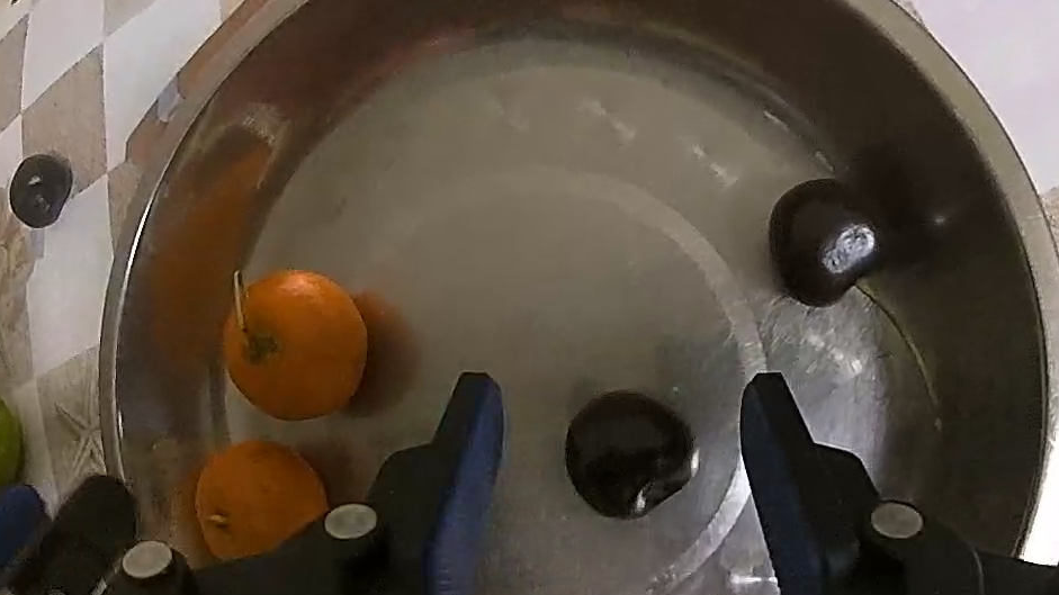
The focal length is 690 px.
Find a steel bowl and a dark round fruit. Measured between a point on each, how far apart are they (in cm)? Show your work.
Steel bowl: at (528, 119), depth ≈ 17.4 cm
Dark round fruit: at (628, 450), depth ≈ 13.2 cm
Difference across the image ≈ 7.5 cm
Depth difference = 17.4 - 13.2 = 4.2 cm
Straight-line distance = sqrt(difference across the image^2 + depth difference^2) = sqrt(7.5^2 + 4.2^2) = 8.6 cm
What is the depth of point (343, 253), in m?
0.177
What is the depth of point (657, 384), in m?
0.155
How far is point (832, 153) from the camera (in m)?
0.155
